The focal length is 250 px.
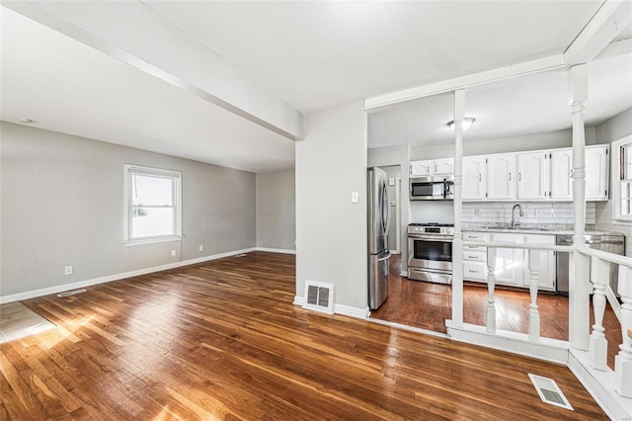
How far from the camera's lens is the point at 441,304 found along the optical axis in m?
3.22

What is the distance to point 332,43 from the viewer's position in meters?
1.91

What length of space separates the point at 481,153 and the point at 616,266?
7.90 ft

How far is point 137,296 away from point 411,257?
14.6ft

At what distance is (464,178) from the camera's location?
174 inches

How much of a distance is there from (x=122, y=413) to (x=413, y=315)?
8.91 ft

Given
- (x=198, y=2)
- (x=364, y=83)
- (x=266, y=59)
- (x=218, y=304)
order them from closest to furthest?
(x=198, y=2) → (x=266, y=59) → (x=364, y=83) → (x=218, y=304)

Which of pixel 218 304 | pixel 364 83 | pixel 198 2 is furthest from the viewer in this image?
pixel 218 304

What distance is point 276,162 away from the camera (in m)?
6.39

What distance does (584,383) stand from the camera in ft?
5.73

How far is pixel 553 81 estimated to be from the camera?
7.93ft

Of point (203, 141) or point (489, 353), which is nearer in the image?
point (489, 353)

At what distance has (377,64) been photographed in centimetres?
219

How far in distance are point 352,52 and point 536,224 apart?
435cm

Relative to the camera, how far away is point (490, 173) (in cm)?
424

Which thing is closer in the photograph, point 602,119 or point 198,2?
point 198,2

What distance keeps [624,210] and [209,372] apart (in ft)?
17.7

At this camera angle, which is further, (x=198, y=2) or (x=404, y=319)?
(x=404, y=319)

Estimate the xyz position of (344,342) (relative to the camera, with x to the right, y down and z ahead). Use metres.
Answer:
(0.27, 1.25, 2.34)

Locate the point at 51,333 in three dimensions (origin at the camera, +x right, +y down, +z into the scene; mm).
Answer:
(-2750, 1280, 2566)

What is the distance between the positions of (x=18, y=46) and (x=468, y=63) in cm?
363

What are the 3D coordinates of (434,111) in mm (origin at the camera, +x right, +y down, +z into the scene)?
(1535, -1280, 3180)

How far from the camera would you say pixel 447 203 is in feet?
15.8
